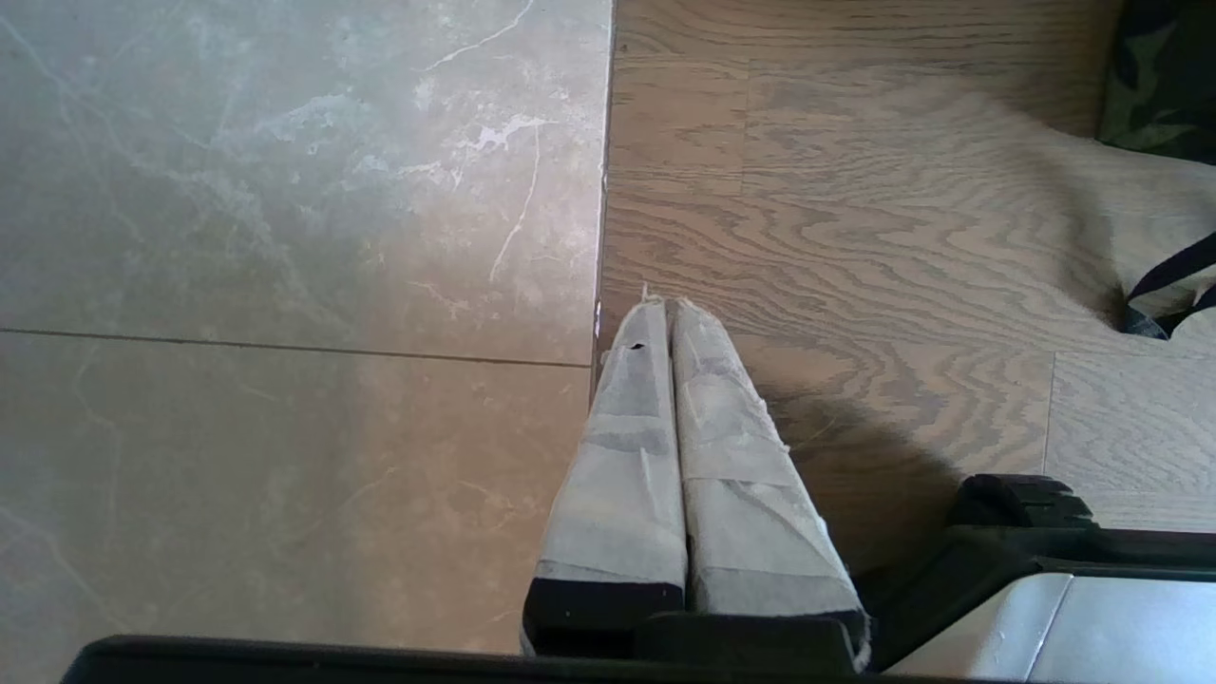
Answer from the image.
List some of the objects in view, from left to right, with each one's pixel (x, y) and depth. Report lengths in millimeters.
- camouflage bag: [1161, 93]; 503 mm
- black strap: [1201, 255]; 540 mm

